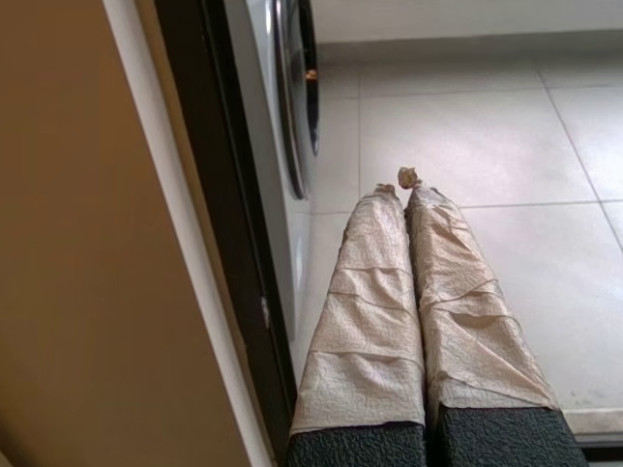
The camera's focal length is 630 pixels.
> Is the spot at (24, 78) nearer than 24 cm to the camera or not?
No
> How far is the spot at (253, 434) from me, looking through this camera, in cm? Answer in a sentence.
In this image, the depth of the spot at (253, 434) is roughly 83.7 cm.
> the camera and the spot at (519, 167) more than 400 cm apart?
No
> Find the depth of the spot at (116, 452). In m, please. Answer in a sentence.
From the lens, the spot at (116, 452) is about 0.781 m away.
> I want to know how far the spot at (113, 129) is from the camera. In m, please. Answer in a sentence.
The camera is separated from the spot at (113, 129) by 0.459 m.
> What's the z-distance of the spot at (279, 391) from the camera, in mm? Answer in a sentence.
The range from the camera to the spot at (279, 391) is 838 mm.
